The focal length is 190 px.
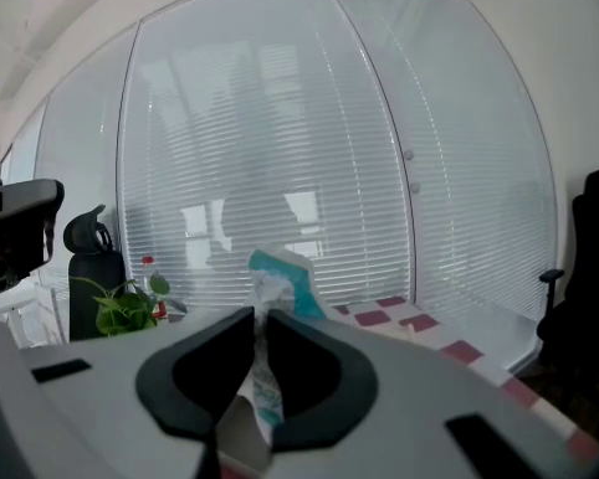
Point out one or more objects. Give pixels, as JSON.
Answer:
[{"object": "crumpled wrapper", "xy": [272, 292]}]

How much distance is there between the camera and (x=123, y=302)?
270mm

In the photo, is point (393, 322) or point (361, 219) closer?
point (393, 322)

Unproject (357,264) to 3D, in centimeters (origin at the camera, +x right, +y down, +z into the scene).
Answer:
(18.6, 8.3, 60.6)

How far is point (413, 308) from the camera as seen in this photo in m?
0.50

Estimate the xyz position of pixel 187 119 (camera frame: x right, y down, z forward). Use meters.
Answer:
(-0.405, -0.446, 0.531)

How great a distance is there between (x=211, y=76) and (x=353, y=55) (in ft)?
1.80

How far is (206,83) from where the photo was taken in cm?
51.5

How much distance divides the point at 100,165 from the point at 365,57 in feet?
4.01

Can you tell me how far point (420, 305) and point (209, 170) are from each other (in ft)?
2.81

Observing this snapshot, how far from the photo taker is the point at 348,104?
0.54 m

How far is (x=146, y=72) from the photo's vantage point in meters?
0.48

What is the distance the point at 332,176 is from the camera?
57.7cm

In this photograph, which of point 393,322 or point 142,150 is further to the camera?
point 142,150

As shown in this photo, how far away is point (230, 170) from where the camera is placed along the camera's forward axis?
1.849 feet

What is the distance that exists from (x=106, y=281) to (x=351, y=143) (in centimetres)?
88.5

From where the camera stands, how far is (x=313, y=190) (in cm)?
58.1
